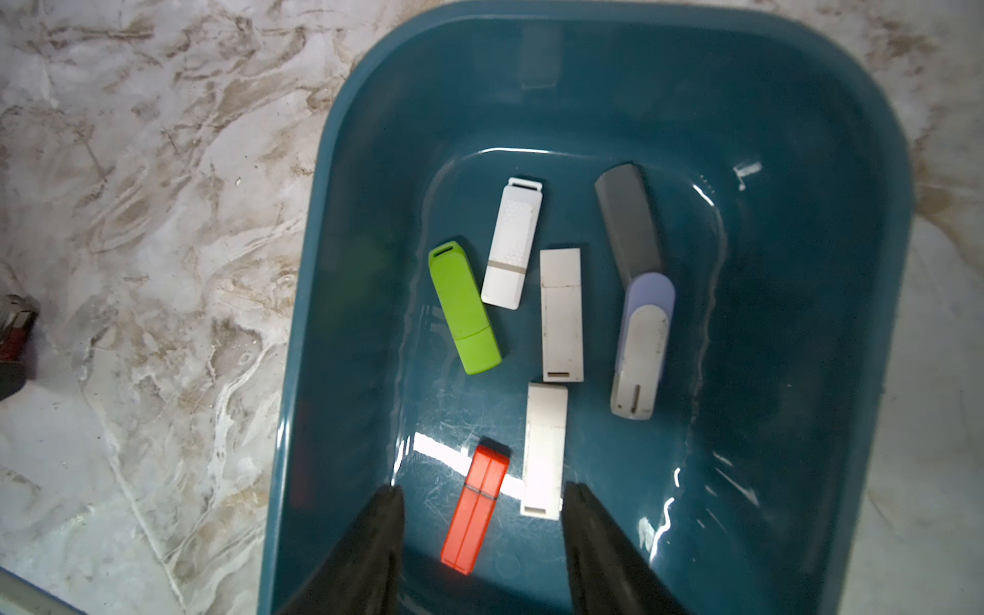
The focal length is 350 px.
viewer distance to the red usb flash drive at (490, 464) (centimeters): 16.1
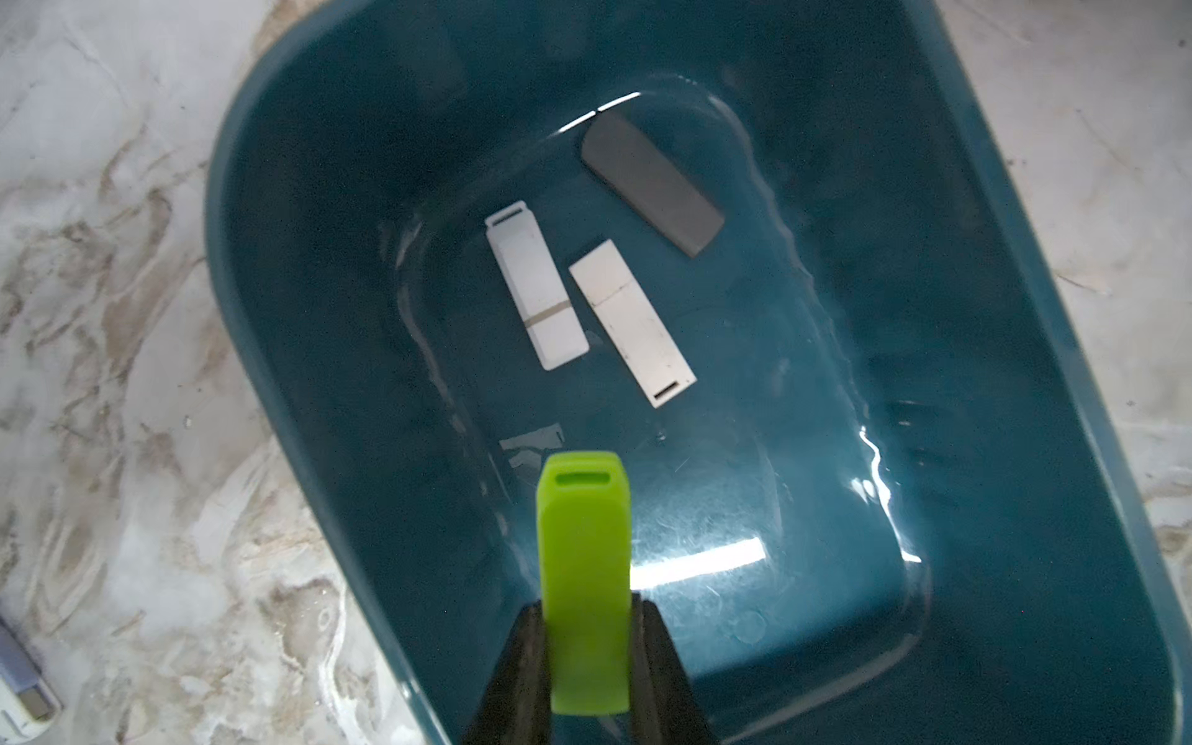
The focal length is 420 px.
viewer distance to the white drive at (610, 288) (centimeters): 14.4
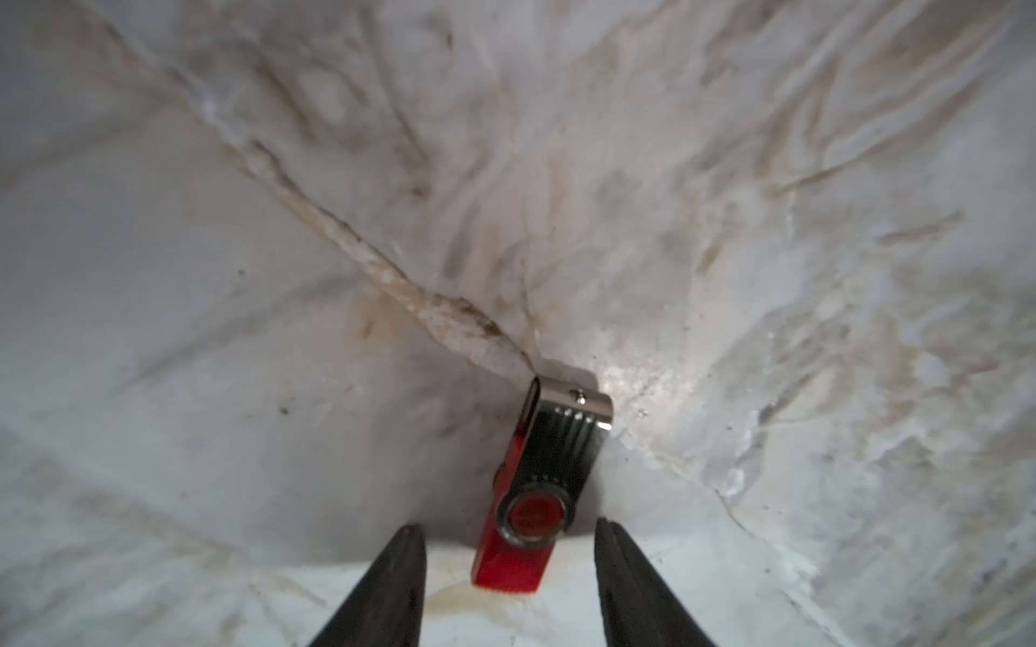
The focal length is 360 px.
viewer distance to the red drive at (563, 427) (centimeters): 7.9
